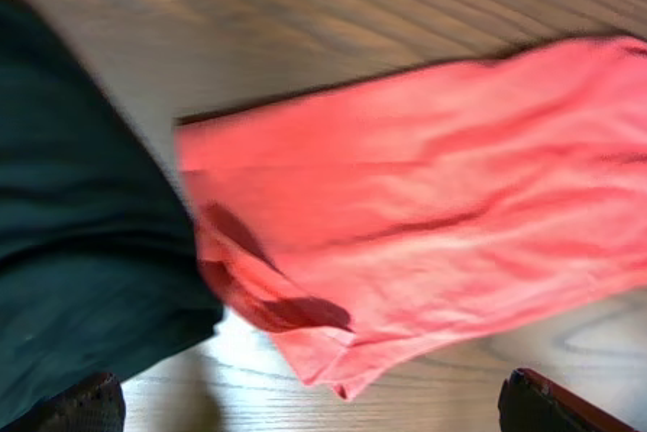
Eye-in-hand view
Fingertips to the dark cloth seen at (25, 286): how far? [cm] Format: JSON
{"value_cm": 27.2}
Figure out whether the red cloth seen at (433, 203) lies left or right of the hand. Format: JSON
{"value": "right"}
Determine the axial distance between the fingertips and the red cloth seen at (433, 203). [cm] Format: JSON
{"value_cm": 27.3}
